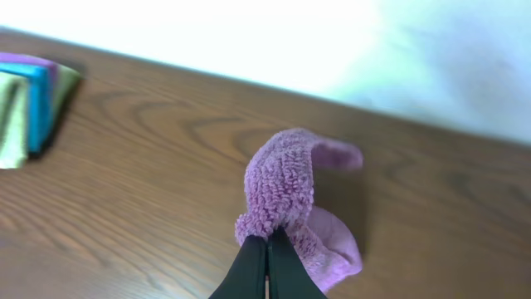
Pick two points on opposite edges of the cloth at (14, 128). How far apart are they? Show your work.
Physical span ≈ 15.3 cm
Opposite edges: (14, 75), (14, 167)
Span in the image = 167 − 75 = 92 px
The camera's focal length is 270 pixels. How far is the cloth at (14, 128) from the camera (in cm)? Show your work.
Distance = focal length × physical span / span in the image = 270 × 15.3 / 92 = 44.9 cm
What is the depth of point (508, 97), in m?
0.335
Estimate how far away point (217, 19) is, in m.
0.390
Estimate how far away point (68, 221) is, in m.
0.433
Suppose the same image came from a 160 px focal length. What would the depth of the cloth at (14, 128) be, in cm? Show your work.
Distance = focal length × physical span / span in the image = 160 × 15.3 / 92 = 26.6 cm
